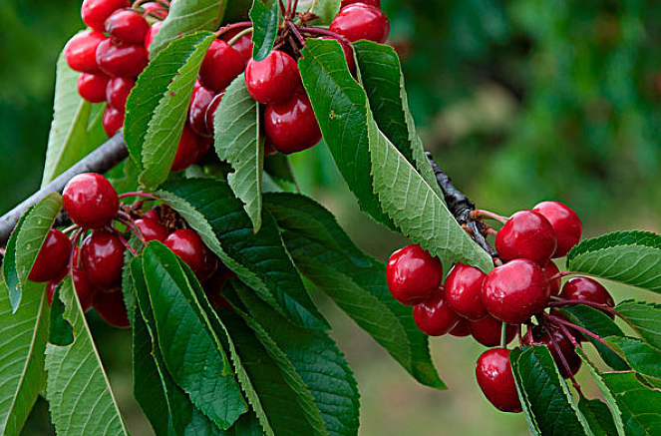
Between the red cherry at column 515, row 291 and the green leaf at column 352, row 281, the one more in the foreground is the red cherry.
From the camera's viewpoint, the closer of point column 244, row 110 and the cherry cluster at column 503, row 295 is the cherry cluster at column 503, row 295.
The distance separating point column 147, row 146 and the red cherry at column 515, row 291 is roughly 14.4 centimetres.
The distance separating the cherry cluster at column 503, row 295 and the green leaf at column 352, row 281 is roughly 10.2 centimetres.
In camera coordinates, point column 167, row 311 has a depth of 35.8 centimetres.
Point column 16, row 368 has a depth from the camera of 39.5 centimetres.
